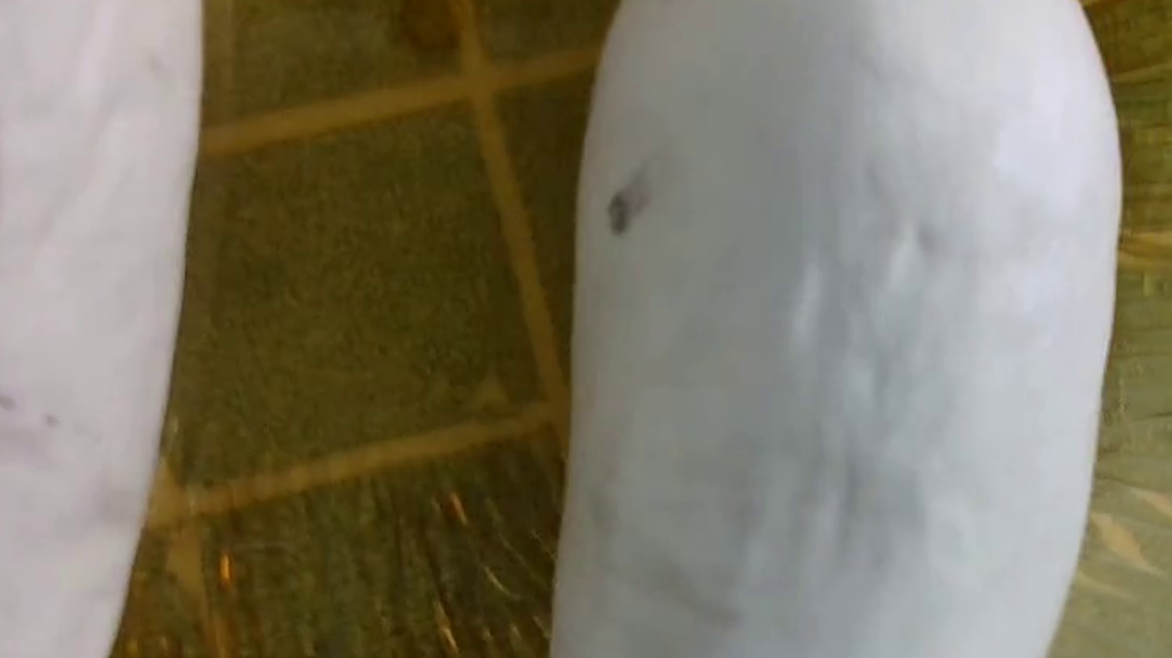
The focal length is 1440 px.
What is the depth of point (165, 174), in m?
0.12
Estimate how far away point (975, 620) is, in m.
0.14
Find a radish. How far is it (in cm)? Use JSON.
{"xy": [847, 254], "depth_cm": 12.5}
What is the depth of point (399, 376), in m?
0.17
